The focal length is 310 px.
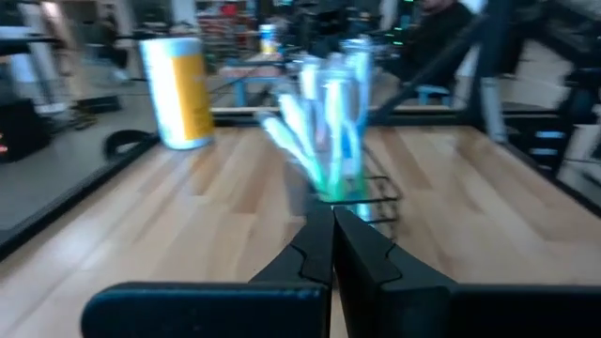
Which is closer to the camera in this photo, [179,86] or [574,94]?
[179,86]

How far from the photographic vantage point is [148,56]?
561 millimetres

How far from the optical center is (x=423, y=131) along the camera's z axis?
23.69 inches

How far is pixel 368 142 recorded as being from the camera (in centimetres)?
57.4

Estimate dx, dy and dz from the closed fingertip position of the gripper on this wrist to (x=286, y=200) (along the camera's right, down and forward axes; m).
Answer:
(-0.032, 0.019, 0.302)

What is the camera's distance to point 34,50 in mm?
2925

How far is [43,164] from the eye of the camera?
2616 mm

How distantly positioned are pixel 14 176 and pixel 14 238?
2.92 metres

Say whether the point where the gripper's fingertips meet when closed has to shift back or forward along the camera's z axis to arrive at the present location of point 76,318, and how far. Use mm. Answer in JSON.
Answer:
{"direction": "forward", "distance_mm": 154}

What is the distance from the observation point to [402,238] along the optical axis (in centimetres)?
33.5

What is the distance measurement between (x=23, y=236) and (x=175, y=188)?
180 millimetres

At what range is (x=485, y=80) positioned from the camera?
65.8 cm

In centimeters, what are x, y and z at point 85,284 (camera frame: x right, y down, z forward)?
(-21.5, 11.1, 29.8)

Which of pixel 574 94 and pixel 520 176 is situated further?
pixel 574 94

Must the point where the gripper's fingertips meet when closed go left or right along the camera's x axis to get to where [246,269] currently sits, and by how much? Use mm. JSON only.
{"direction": "left", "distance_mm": 67}

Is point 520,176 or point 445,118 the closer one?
point 520,176

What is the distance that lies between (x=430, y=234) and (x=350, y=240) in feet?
0.97

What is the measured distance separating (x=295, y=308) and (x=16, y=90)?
4.00 m

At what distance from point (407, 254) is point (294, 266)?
0.03 m

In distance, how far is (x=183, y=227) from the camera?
37.0 cm

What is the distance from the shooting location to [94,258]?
12.94 inches

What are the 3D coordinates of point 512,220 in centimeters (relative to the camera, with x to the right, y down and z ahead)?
(24.5, 5.6, 35.3)

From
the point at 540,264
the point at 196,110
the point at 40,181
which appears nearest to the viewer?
the point at 540,264

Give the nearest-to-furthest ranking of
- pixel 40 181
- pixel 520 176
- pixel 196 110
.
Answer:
1. pixel 520 176
2. pixel 196 110
3. pixel 40 181

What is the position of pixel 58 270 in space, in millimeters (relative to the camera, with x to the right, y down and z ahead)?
(-256, 104, 315)

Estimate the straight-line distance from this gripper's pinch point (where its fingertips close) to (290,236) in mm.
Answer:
247

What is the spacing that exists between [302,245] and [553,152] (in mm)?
923
